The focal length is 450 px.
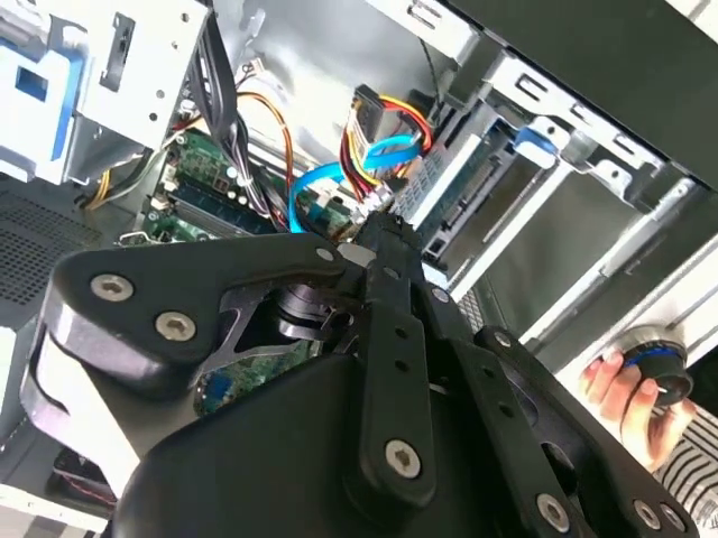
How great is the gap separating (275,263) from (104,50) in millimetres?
129

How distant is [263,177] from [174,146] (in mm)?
91

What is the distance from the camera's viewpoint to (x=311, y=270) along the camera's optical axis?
0.106 metres

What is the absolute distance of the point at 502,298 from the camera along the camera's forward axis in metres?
0.301

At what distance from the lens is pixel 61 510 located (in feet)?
1.042

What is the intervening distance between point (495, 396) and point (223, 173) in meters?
0.301

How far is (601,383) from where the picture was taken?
42.2cm

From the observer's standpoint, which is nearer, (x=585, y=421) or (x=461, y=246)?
(x=585, y=421)

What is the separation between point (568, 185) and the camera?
0.931 ft

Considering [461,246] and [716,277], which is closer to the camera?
[461,246]

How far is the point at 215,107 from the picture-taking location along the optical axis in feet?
0.714

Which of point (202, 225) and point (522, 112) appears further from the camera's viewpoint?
point (202, 225)

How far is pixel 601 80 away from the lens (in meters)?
0.153

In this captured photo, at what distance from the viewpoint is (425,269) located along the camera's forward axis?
0.703 feet

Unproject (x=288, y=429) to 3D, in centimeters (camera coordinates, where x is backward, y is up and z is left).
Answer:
(-6.7, -2.4, 1.0)

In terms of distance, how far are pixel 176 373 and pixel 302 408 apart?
20 millimetres

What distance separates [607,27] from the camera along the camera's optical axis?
14.5 cm

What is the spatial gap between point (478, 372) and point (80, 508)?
13.86 inches

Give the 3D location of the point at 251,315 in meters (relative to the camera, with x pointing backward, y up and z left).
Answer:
(-0.106, -0.012, 0.025)

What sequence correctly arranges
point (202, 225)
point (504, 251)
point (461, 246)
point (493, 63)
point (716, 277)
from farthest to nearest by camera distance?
point (716, 277) → point (202, 225) → point (504, 251) → point (461, 246) → point (493, 63)

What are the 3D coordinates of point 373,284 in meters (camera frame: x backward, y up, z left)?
(-0.111, -0.004, -0.004)

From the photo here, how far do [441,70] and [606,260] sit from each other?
7.26 inches

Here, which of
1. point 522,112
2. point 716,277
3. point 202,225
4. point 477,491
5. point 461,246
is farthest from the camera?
point 716,277
